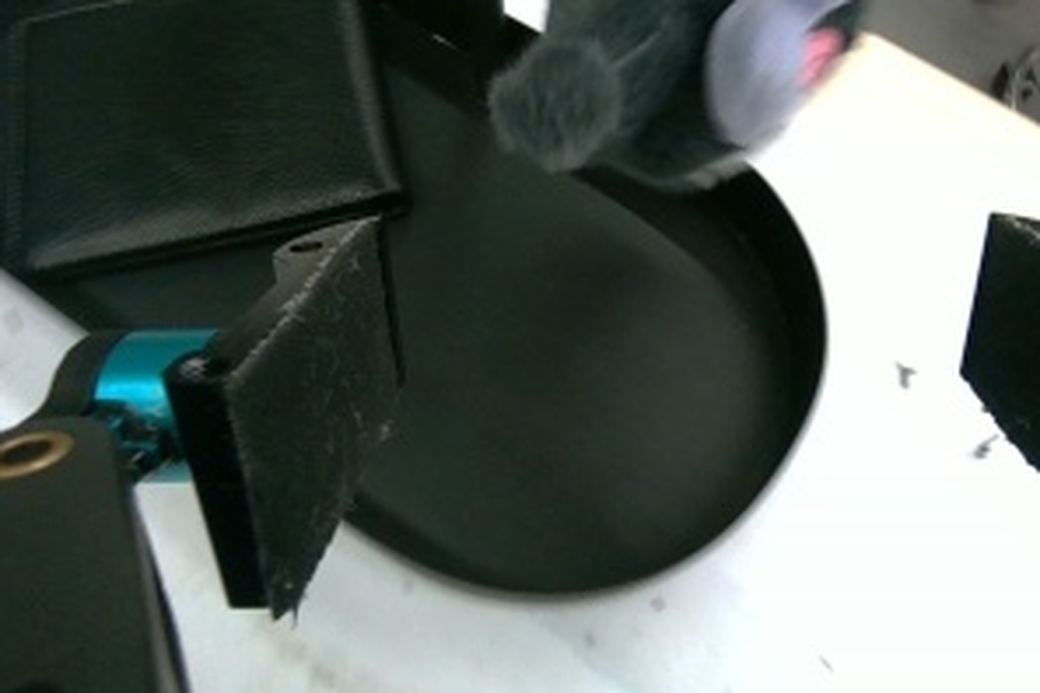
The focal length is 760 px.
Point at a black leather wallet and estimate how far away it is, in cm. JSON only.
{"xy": [197, 131], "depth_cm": 24.6}
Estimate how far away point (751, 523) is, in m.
0.216
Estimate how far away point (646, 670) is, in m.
0.196
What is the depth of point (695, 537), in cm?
20.9
